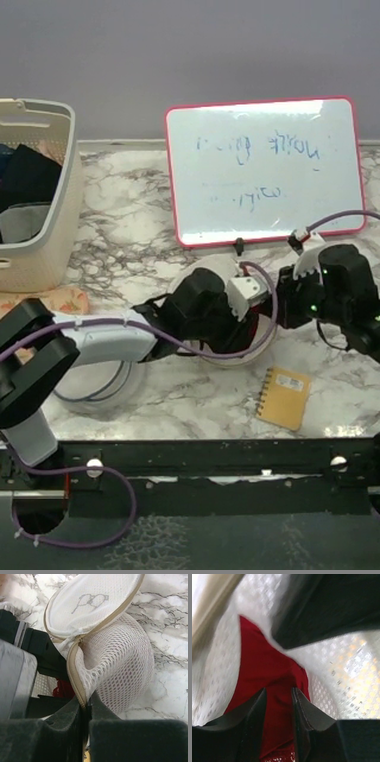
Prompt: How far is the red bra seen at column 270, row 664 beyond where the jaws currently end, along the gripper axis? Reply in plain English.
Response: The red bra seen at column 270, row 664 is 4.0 cm ahead.

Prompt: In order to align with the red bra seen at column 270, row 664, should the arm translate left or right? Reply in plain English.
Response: Left, I think.

